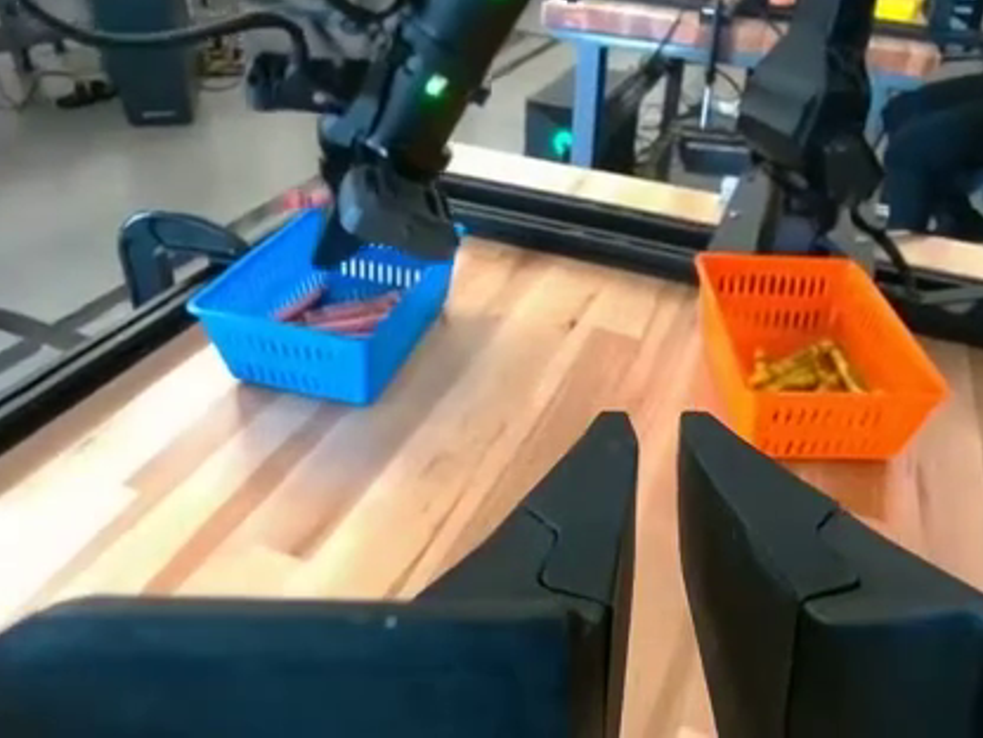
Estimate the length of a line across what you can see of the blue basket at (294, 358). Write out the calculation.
Actual span ≈ 11.9 cm
Edges: (224, 273), (411, 347)
Apparent span = sqrt((411 - 224)^2 + (347 - 273)^2) = 201 px
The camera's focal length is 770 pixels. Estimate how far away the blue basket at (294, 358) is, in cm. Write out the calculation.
Distance = focal length * actual span / apparent span = 770 * 11.9 / 201 = 45.6 cm
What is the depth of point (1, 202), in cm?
246.5
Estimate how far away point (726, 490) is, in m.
0.079
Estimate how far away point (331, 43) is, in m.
0.362
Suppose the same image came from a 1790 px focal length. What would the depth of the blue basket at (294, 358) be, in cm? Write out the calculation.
Distance = focal length * actual span / apparent span = 1790 * 11.9 / 201 = 106.0 cm
